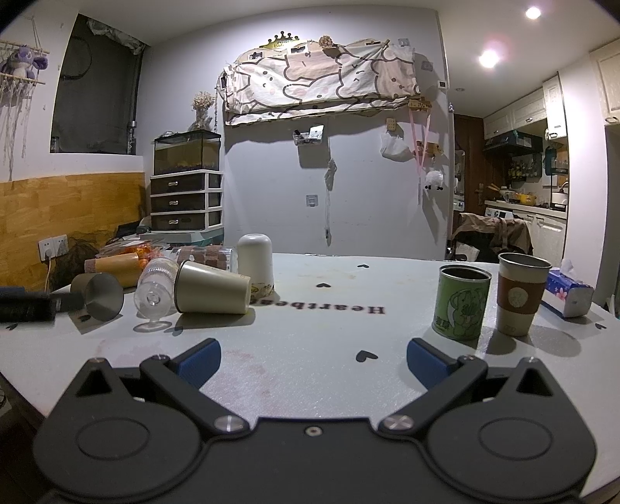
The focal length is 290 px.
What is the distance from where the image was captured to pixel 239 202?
1.384 metres

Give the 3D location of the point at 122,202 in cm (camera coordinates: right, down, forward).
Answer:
(-104.1, -35.7, 126.7)

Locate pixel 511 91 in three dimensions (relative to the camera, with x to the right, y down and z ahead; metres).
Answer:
(1.713, -1.561, 1.734)

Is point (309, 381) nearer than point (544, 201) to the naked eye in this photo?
Yes

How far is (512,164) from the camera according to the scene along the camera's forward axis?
2.727 meters

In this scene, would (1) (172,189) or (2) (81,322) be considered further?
(1) (172,189)

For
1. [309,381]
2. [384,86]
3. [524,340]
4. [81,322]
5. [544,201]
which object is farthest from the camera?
[544,201]

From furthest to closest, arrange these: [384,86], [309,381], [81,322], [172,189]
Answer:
[172,189], [384,86], [81,322], [309,381]

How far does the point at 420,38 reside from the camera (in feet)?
3.312

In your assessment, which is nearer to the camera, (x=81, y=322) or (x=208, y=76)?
(x=81, y=322)

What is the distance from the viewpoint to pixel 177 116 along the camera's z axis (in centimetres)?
130.8

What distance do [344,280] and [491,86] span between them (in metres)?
2.469

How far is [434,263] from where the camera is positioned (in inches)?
28.16

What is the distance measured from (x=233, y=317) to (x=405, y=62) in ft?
4.268

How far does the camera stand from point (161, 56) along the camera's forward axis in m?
1.218

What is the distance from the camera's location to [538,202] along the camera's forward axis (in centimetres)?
224.5

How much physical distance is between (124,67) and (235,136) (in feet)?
3.119

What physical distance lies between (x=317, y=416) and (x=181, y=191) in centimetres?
124.9

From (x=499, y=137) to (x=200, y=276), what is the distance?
10.668 ft

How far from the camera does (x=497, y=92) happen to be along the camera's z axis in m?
1.867

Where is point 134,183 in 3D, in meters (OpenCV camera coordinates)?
(-1.030, -0.486, 1.348)

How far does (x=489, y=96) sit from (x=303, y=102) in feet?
6.900

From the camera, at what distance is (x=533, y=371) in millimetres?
67
